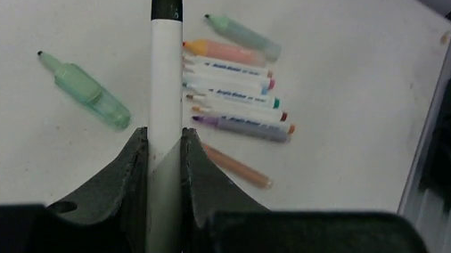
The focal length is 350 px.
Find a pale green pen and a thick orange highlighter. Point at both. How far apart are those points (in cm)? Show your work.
Pale green pen: at (72, 79), depth ≈ 33.7 cm
Thick orange highlighter: at (202, 47), depth ≈ 40.0 cm
Difference across the image ≈ 13.3 cm
Depth difference = 40.0 - 33.7 = 6.3 cm
Straight-line distance = √(difference across the image² + depth difference²) = √(13.3² + 6.3²) = 14.7 cm
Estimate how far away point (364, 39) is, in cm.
49.6
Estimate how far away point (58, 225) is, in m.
0.039
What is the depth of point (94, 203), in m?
0.075
